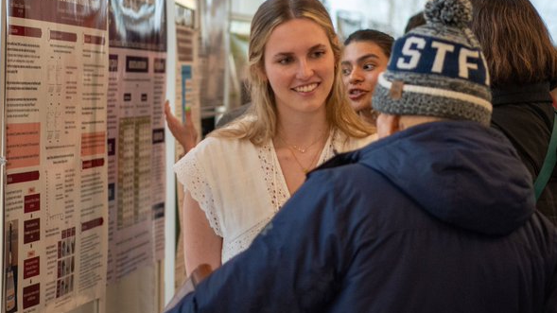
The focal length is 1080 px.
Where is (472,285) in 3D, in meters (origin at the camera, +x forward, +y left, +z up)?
(1.86, -0.33, -0.22)

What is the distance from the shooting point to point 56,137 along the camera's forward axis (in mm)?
3581

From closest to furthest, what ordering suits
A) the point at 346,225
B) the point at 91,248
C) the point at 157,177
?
the point at 346,225 < the point at 91,248 < the point at 157,177

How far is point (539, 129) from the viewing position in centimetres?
304

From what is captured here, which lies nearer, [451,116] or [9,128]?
[451,116]

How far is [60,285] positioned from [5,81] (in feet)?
2.77

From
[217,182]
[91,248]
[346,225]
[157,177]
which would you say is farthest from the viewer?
[157,177]

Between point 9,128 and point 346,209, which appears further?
point 9,128

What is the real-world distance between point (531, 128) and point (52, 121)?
154 cm

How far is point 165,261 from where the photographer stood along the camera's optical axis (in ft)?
19.6

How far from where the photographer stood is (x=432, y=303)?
185cm

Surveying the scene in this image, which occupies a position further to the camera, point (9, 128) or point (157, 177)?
point (157, 177)

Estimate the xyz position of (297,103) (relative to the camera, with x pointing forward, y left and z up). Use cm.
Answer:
(310, -5, 15)

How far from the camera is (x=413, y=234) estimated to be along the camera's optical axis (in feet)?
6.01

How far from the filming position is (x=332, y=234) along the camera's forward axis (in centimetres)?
182

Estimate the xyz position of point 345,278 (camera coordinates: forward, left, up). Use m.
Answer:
(1.86, -0.11, -0.21)

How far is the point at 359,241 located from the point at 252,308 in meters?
0.22

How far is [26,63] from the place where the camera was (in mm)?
3327

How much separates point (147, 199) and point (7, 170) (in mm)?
1511

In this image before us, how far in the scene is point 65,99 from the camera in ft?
12.0

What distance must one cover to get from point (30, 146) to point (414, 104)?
177 cm

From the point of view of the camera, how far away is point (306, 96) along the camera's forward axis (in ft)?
10.1

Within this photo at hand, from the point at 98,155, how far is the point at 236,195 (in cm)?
113
